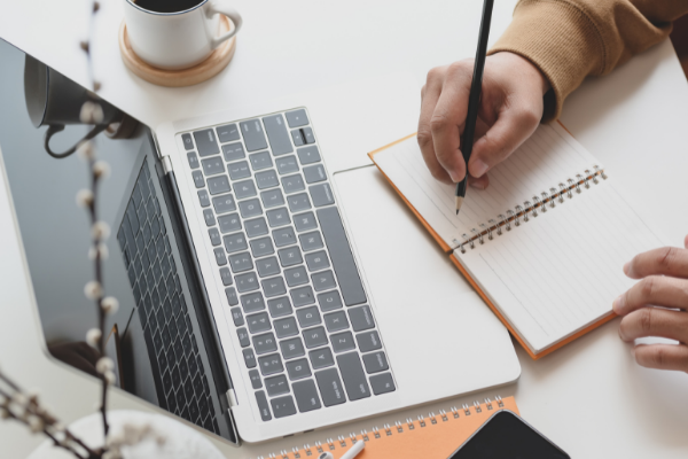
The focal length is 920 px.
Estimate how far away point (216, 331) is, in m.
0.743
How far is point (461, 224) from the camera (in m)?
0.788
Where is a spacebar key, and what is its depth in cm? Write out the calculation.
Position in the image: (341, 256)
Endpoints: (325, 208), (357, 303)
Size in pixels = sqrt((357 - 325)^2 + (303 - 208)^2) = 100 px
Real size ≈ 8.5 cm
Depth = focal length * real size / size in pixels = 920 * 8.5 / 100 = 78.2 cm
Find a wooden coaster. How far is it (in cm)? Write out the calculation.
Position in the image: (184, 74)
Endpoints: (125, 64), (233, 56)
Size in pixels = sqrt((233 - 125)^2 + (64 - 56)^2) = 108 px
Real size ≈ 9.9 cm
Depth = focal length * real size / size in pixels = 920 * 9.9 / 108 = 84.3 cm
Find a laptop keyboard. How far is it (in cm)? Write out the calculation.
Position in the image: (287, 265)
Endpoints: (239, 123), (333, 405)
Size in pixels = sqrt((333 - 239)^2 + (405 - 123)^2) = 297 px
Real size ≈ 25.0 cm
Depth = focal length * real size / size in pixels = 920 * 25.0 / 297 = 77.4 cm
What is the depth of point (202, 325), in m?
0.737
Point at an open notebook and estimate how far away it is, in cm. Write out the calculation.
Position in the image: (532, 234)
Endpoints: (381, 149), (628, 287)
Size in pixels = sqrt((628 - 381)^2 + (287 - 149)^2) = 283 px
Real size ≈ 24.0 cm
Depth = focal length * real size / size in pixels = 920 * 24.0 / 283 = 78.0 cm
